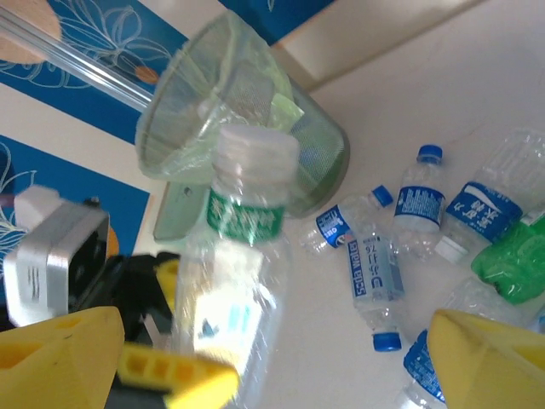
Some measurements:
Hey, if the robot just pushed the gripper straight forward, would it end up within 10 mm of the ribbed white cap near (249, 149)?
No
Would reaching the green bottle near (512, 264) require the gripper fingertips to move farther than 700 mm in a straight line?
No
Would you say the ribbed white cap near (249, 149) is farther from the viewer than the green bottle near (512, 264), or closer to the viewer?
closer
